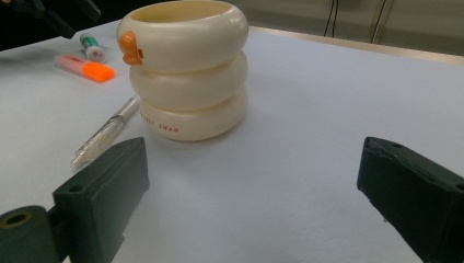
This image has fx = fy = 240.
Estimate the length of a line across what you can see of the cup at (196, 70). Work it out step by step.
Physical size ≈ 9.3 cm
Opposite edges: (129, 70), (246, 70)
Size in pixels = 246 - 129 = 117 px
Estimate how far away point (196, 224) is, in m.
0.149
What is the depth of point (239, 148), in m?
0.202
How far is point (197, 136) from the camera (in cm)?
19.9
